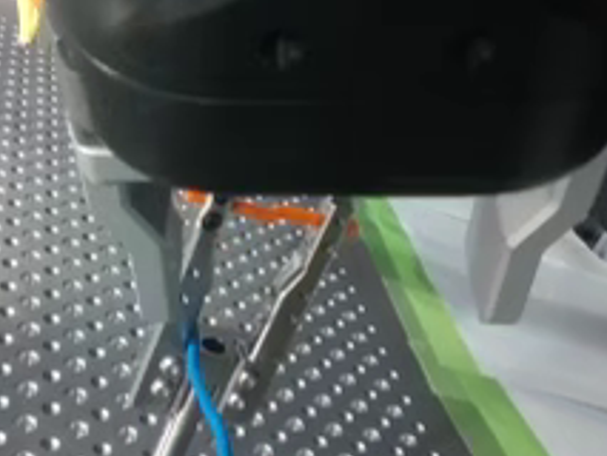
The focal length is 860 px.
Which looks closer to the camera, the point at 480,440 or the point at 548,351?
the point at 480,440

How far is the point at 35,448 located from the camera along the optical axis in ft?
1.04

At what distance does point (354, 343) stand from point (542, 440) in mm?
110

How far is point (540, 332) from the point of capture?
58.8 centimetres

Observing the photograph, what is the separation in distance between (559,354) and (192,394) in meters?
0.41

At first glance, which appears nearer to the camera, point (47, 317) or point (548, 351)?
point (47, 317)

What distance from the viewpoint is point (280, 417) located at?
1.279ft

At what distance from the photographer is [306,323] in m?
0.47

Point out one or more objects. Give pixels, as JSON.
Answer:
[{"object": "orange-tipped clip", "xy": [257, 215]}, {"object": "blue cable", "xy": [220, 446]}]

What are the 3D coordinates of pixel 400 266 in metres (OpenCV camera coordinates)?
(0.065, 0.026, 0.584)

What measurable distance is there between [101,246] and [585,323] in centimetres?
36.8

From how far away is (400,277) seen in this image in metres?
0.57

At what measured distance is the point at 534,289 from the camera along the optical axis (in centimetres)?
66.1

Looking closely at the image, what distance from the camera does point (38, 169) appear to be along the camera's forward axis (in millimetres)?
510

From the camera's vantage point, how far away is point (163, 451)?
0.21m

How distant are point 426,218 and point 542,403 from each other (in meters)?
0.22

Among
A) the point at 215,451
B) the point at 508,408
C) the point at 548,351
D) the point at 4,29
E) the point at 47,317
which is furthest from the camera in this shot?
the point at 4,29

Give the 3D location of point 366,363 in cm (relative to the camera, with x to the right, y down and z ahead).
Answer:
(3.3, 7.2, 45.9)
